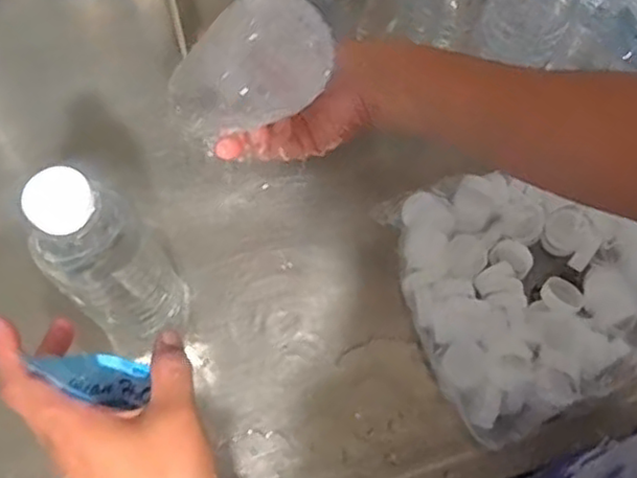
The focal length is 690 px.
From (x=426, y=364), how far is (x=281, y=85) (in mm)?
262

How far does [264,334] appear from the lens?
0.517 metres

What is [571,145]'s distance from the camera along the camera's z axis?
14.66 inches

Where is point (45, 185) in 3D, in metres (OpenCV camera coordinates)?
(-0.129, -0.025, 0.328)

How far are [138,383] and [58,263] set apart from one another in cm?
8.1

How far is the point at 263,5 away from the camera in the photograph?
0.321 metres

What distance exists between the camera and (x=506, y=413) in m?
0.484

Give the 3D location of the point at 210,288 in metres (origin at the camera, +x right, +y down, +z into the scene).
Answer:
(-0.082, 0.037, 0.531)

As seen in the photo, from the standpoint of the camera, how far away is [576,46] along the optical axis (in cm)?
61.6

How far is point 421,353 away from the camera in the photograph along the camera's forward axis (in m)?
0.512

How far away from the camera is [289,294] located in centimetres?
53.0

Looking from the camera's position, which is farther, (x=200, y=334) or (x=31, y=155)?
(x=31, y=155)

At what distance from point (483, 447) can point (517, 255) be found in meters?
0.141

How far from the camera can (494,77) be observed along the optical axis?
0.397 meters

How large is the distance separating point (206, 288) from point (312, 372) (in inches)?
4.04

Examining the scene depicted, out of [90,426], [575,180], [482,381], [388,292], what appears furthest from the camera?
[388,292]

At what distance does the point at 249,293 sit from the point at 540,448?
233mm

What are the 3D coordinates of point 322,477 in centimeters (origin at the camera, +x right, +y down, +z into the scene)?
(0.3, 16.1, 48.0)

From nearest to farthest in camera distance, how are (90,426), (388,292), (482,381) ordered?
(90,426), (482,381), (388,292)

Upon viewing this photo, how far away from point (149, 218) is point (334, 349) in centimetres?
17.8

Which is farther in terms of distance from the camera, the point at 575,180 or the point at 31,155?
the point at 31,155

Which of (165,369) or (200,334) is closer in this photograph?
(165,369)

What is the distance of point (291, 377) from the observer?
508 millimetres
